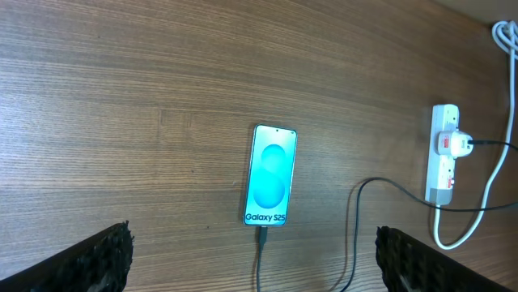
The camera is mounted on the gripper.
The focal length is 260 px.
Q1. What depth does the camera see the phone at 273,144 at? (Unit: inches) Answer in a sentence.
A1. Along the camera's viewing axis, the phone at 273,144 is 15.3 inches out.

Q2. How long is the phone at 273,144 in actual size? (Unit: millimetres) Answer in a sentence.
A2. Based on the photo, the length of the phone at 273,144 is estimated at 144 millimetres.

